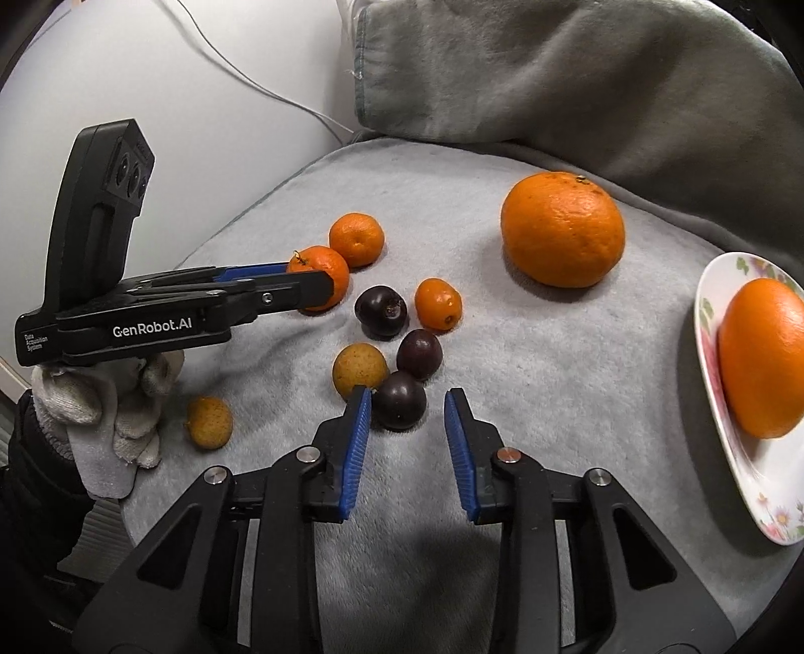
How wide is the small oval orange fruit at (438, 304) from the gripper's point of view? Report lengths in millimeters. 23 millimeters.
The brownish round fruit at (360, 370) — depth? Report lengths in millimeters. 134 millimeters.
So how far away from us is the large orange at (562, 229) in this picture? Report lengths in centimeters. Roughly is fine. 13 centimeters.
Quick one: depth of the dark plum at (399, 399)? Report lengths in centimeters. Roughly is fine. 12 centimeters.
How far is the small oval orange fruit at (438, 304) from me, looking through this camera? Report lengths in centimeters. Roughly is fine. 15 centimeters.
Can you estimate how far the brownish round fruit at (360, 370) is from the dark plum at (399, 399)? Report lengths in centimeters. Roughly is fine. 2 centimeters.
